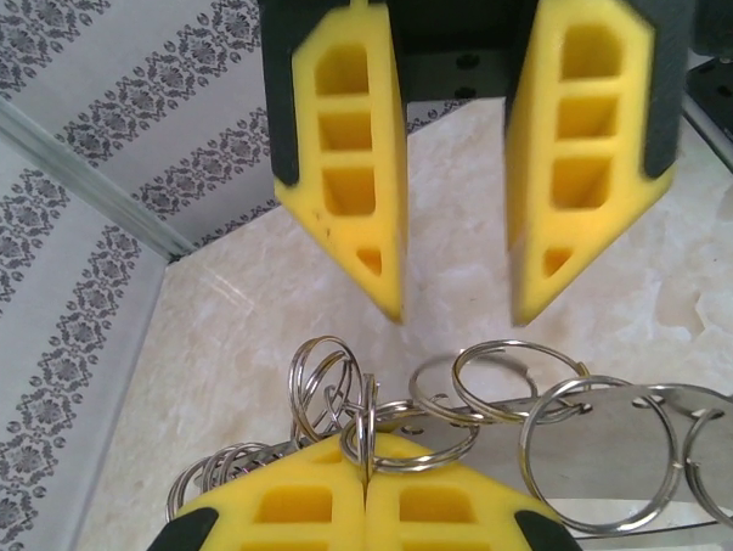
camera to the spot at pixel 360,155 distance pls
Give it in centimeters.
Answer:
Approx. 9.5 cm.
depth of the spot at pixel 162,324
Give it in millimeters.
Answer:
Approx. 697 mm.
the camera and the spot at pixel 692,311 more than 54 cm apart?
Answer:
Nope.
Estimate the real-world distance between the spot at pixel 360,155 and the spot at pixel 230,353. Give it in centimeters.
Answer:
Approx. 50.9 cm.
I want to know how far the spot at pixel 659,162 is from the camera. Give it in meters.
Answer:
Approx. 0.088 m.
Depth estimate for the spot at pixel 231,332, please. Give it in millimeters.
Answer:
Approx. 586 mm.
